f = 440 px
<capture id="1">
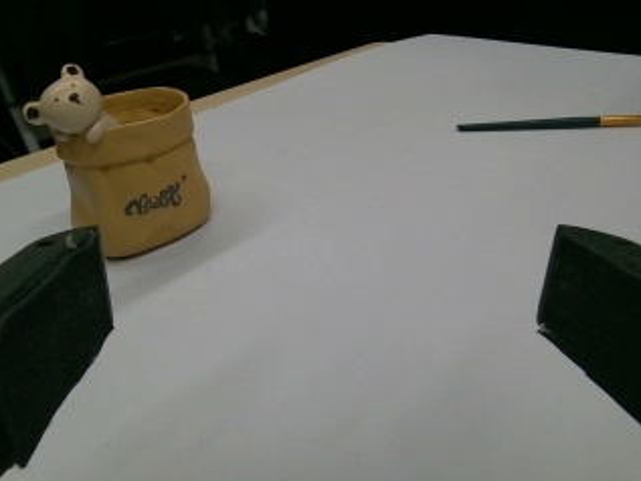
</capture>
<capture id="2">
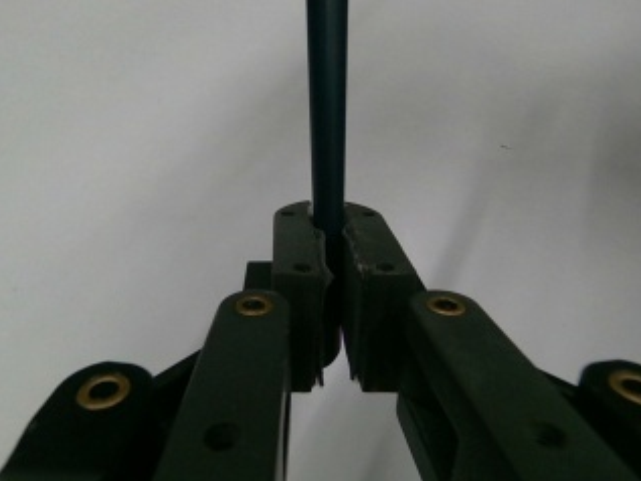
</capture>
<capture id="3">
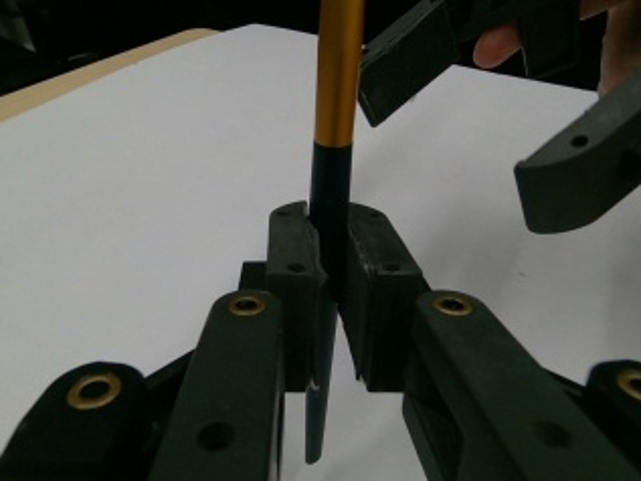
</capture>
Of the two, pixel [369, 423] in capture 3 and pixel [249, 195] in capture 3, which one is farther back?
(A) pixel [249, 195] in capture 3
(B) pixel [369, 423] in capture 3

(A)

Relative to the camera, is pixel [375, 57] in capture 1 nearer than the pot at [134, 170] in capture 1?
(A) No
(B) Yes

(A)

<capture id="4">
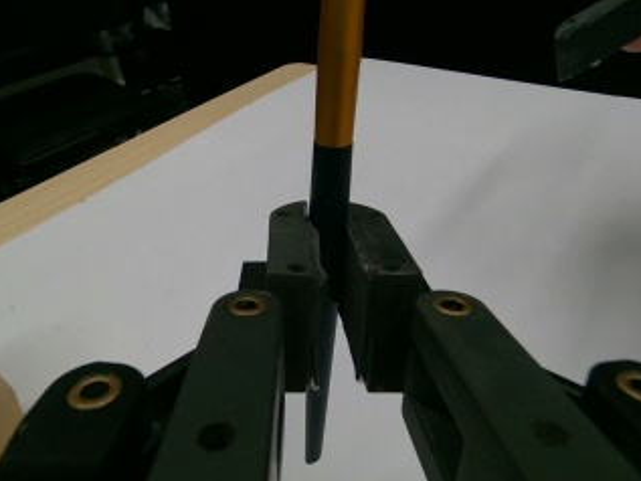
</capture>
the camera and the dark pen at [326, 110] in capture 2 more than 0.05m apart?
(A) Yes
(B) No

(A)

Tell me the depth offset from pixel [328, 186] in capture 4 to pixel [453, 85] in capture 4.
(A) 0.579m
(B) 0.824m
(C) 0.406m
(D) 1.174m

(C)

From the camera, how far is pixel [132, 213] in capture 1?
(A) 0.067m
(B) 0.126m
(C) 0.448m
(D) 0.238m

(D)

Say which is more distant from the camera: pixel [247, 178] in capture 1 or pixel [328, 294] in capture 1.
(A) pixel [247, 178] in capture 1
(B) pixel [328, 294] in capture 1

(A)

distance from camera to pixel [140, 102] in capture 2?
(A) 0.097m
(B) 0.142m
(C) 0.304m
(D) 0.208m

(D)

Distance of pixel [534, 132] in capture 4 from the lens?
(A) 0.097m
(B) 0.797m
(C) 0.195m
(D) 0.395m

(D)

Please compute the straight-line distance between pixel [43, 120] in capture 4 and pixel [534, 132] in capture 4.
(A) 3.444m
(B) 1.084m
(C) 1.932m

(B)

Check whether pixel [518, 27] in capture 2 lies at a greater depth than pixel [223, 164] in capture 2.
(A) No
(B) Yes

(B)

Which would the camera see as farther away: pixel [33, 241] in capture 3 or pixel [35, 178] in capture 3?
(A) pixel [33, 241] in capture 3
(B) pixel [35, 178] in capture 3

(B)

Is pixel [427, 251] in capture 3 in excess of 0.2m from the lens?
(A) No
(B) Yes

(B)

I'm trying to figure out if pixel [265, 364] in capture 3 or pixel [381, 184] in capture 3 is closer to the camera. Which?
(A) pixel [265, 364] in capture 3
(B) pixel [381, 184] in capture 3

(A)

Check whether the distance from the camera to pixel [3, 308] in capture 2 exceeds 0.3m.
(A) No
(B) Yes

(A)

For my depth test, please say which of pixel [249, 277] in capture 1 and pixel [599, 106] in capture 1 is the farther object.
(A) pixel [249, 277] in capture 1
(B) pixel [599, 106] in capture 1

(B)

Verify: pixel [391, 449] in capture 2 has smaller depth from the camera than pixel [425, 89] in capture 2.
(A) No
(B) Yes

(B)

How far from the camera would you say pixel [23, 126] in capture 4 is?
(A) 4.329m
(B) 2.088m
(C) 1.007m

(C)

